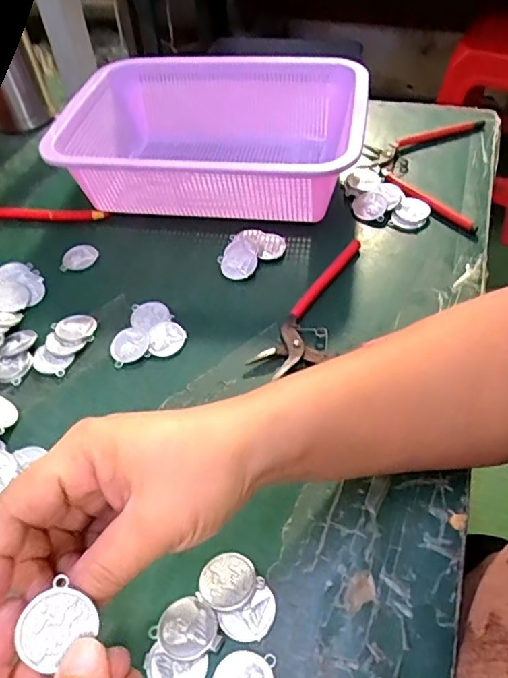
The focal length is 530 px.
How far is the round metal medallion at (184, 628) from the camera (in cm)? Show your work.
Edge pixels: (155, 628), (218, 628)
True size ≈ 3.1 cm
Size in the image = 218 - 155 = 63 px
Distance from the camera = focal length · true size / size in the image = 530 · 3.1 / 63 = 26.1 cm
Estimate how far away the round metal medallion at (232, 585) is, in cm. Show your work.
Edge pixels: (198, 582), (258, 582)
True size ≈ 3.1 cm
Size in the image = 258 - 198 = 60 px
Distance from the camera = focal length · true size / size in the image = 530 · 3.1 / 60 = 27.4 cm
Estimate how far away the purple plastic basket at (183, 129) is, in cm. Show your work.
Edge pixels: (42, 137), (363, 145)
True size ≈ 29.9 cm
Size in the image = √((363 - 42)² + (145 - 137)²) = 321 px
Distance from the camera = focal length · true size / size in the image = 530 · 29.9 / 321 = 49.4 cm
